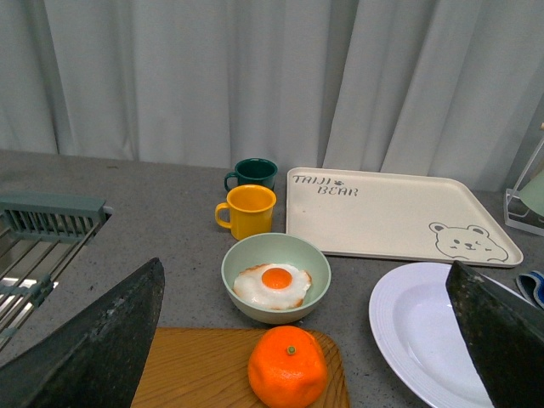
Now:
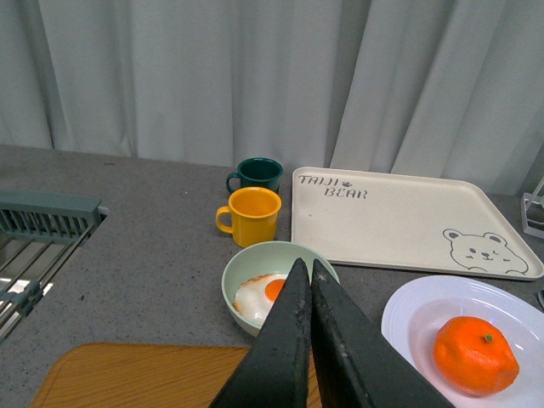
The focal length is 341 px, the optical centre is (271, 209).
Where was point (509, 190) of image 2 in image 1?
[493, 186]
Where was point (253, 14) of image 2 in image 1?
[248, 25]
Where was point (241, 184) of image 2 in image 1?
[239, 183]
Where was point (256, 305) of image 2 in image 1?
[253, 290]
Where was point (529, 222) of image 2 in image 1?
[511, 215]
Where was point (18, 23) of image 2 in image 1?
[27, 35]
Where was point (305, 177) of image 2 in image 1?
[299, 177]
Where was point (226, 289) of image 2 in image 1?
[225, 277]
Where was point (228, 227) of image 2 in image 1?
[226, 222]
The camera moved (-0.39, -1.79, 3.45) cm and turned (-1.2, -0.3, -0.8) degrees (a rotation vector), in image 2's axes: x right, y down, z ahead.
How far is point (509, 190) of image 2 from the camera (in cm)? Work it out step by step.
Match in image 1: (493, 186)
Lens distortion: small
Without the rotation = (493, 186) rotated by (1.2, 0.3, 0.8) degrees = (496, 182)
Disparity in x = 496 − 509 = -13 px
Pixels from centre = 496 − 271 = 225 px
Depth = (focal length × move right − pixels from centre × move ahead) / disparity = (341 × (-0.39) − 225 × 3.45) / (-13) = (-132.99 − 776.25) / (-13) = -909.24 / (-13) = 69.9 cm
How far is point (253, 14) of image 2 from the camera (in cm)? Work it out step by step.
Match in image 1: (248, 25)
Lens distortion: small
Without the rotation = (248, 25) rotated by (1.2, 0.3, 0.8) degrees = (252, 15)
Disparity in x = 252 − 253 = -1 px, too small to triangulate
Depth ≈ 56.0 cm
